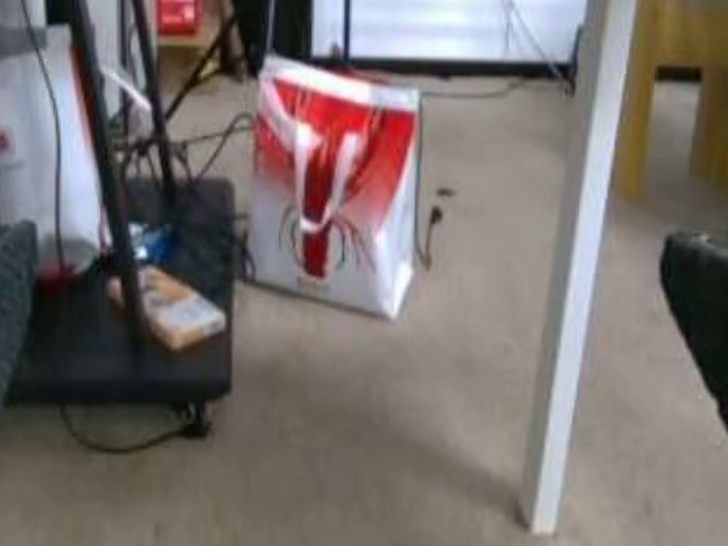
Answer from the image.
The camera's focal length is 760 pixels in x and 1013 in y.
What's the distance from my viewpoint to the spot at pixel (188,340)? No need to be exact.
1078 mm
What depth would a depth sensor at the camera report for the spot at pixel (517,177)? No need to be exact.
2069 mm
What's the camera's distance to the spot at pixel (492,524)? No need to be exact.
970 mm
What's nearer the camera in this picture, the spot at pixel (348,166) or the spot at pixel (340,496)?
The spot at pixel (340,496)
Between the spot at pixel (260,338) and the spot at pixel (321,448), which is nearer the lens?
The spot at pixel (321,448)
